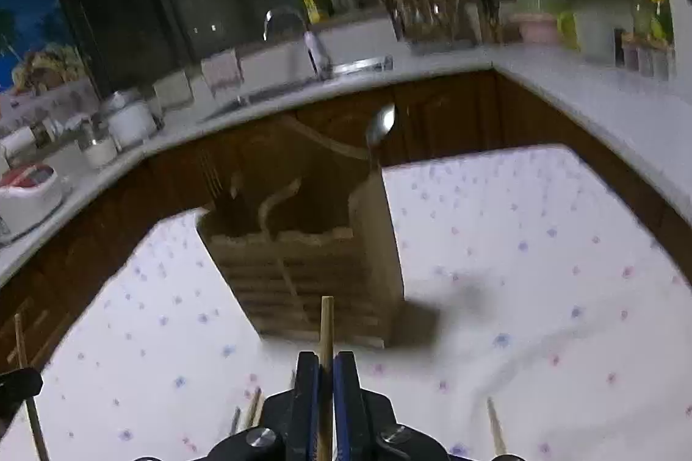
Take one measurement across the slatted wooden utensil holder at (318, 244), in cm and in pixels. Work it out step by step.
Actual span: about 15.2 cm
Edges: (280, 190), (373, 345)
Span in pixels = sqrt((373 - 280)^2 + (345 - 190)^2) = 181 px
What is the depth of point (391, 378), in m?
0.283
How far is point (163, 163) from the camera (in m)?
1.451
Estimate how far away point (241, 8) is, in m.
1.618
